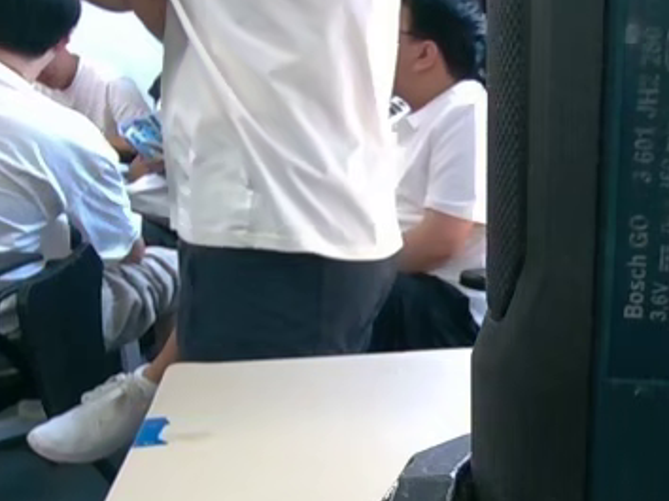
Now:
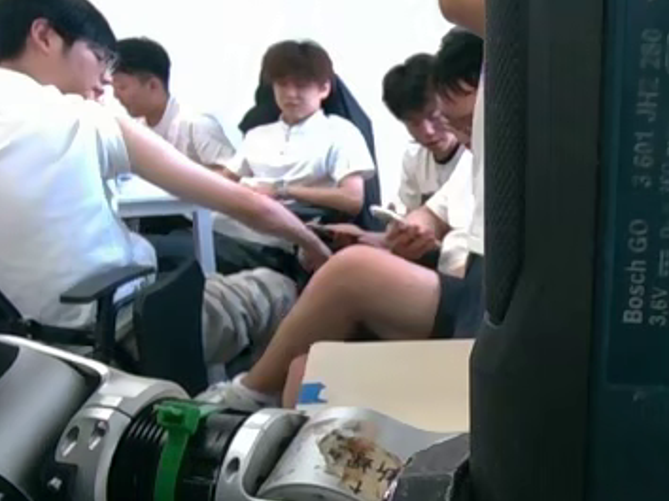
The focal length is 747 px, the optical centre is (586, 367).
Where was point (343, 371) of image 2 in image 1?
[194, 402]
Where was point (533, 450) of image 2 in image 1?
on the gripper
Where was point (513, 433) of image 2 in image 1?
on the gripper
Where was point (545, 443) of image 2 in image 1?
on the gripper
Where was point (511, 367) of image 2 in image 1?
on the gripper
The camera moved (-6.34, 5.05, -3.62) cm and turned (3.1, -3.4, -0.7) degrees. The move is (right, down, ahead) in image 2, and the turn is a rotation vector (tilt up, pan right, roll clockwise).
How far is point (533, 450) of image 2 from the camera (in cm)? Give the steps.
Same point in image 1: it moves with the camera, so can't triangulate
Depth by eye ≈ 6.7 cm
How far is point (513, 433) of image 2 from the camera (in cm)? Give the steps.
Same point in image 1: it moves with the camera, so can't triangulate
Depth by eye ≈ 6.9 cm
